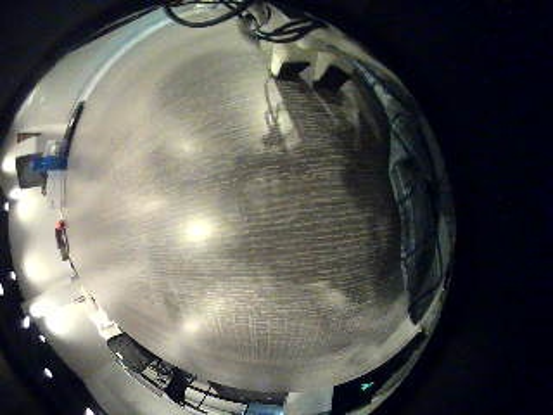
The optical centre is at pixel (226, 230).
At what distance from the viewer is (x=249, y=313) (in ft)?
0.216

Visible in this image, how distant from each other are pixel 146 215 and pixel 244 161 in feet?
0.236

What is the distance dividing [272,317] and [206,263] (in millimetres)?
48

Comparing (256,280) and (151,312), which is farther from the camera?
(151,312)

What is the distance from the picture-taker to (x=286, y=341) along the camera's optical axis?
0.061 meters

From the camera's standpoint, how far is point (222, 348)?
0.081m

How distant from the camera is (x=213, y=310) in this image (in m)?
0.075

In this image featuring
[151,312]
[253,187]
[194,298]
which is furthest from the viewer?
[151,312]

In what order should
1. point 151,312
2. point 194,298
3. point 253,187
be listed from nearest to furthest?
point 253,187, point 194,298, point 151,312

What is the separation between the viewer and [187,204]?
0.067 meters

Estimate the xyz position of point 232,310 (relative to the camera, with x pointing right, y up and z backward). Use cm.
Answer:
(0.4, -4.8, -6.9)

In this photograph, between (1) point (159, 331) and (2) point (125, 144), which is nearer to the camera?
(2) point (125, 144)

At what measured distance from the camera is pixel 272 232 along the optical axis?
0.054 metres

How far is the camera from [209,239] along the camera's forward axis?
66 mm

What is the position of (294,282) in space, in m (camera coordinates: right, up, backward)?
(0.033, -0.025, -0.054)

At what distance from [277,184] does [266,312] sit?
66mm

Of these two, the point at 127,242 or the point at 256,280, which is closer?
the point at 256,280

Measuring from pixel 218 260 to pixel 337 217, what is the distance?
6.0 centimetres

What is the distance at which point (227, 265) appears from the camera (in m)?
0.065

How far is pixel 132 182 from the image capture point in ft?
0.268

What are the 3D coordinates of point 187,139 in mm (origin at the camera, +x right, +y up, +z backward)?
(-21, 50, -60)

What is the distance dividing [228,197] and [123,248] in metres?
0.110

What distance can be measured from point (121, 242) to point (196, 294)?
0.087 metres
